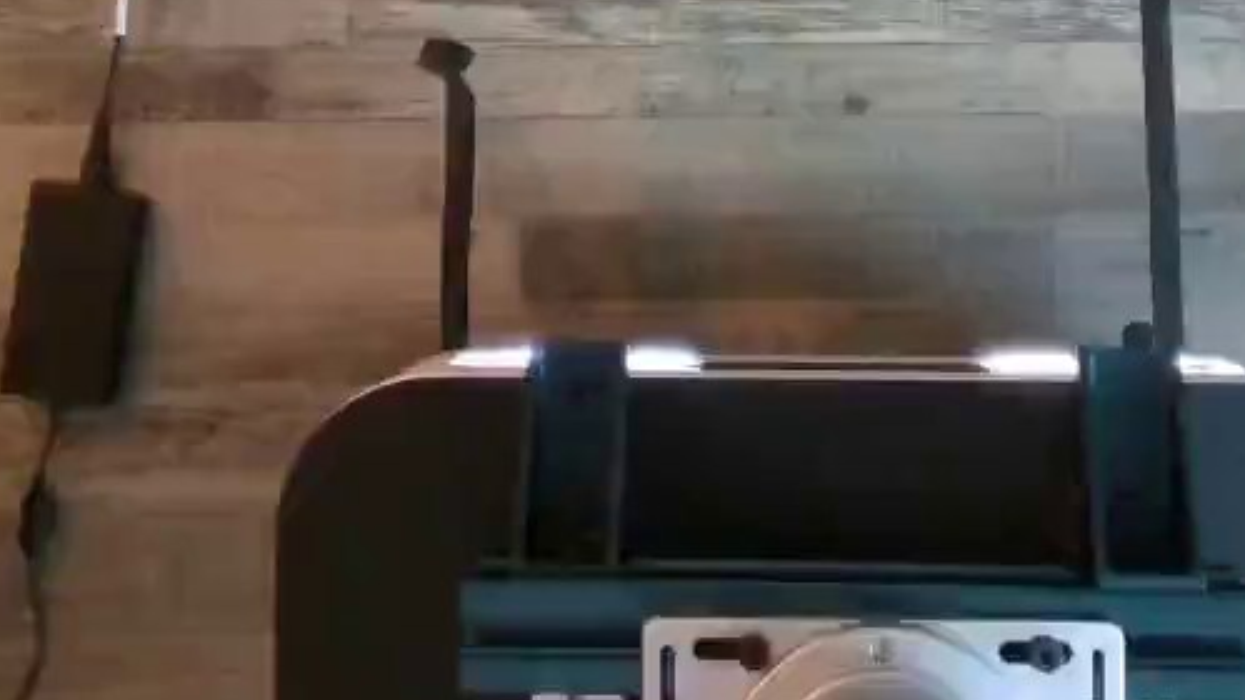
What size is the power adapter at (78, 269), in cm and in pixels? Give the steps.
True size ≈ 15.1 cm
Edges: (55, 414), (93, 182)
Size in pixels = √((93 - 55)² + (414 - 182)²) = 235 px
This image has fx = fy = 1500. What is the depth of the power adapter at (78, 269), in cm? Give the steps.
Depth = focal length · true size / size in pixels = 1500 · 15.1 / 235 = 96.4 cm
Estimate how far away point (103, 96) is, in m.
1.002
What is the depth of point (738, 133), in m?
0.992
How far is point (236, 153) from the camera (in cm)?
100.1
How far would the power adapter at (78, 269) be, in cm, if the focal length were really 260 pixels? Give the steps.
Depth = focal length · true size / size in pixels = 260 · 15.1 / 235 = 16.7 cm
